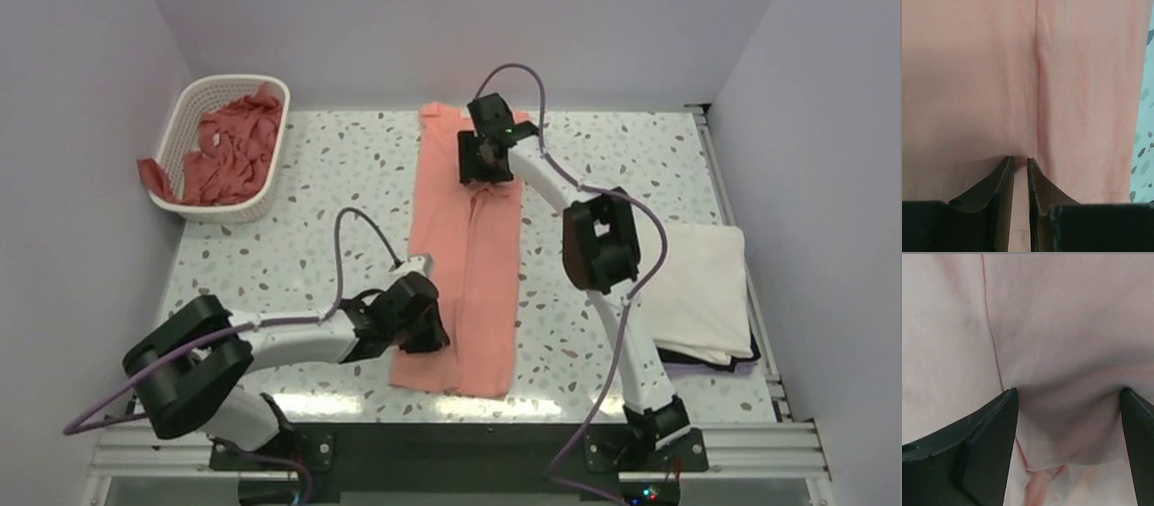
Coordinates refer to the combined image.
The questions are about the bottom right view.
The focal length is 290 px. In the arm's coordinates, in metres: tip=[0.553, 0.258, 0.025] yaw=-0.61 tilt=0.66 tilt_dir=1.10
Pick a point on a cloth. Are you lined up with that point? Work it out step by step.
Cloth: at (1073, 326)
Going straight down, the gripper lands at: (1068, 394)
Gap right in the picture: about 0.003 m
Gap up in the picture: about 0.036 m
Picture right, in the arm's axes = (cos(yaw), sin(yaw)) = (cos(-0.61), sin(-0.61)) = (0.820, -0.573)
Picture up, in the arm's axes = (-sin(yaw), cos(yaw)) = (0.573, 0.820)
Move = gap right * picture right + gap up * picture up = 0.003 * (0.820, -0.573) + 0.036 * (0.573, 0.820) = (0.023, 0.028) m
Goal = tip + move = (0.553, 0.258) + (0.023, 0.028) = (0.576, 0.286) m
Distance to move = sqrt(0.023^2 + 0.028^2) = 0.036 m
Lined up (within 0.02 m)? 0.036 >= 0.02, so no
